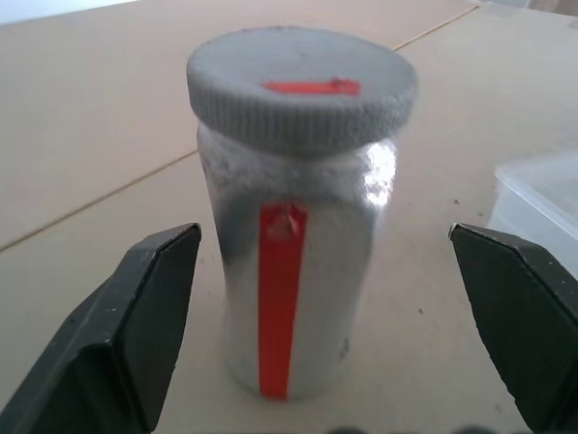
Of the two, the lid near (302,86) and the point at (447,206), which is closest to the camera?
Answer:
the lid near (302,86)
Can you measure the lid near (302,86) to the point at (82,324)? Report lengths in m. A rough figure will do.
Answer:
0.05 metres
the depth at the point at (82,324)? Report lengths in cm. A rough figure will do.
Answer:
6 centimetres
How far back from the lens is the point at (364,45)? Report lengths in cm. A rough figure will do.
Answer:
7 centimetres
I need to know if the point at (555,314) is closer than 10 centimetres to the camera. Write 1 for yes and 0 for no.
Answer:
1
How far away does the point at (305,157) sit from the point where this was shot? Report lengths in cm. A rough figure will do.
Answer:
7 centimetres
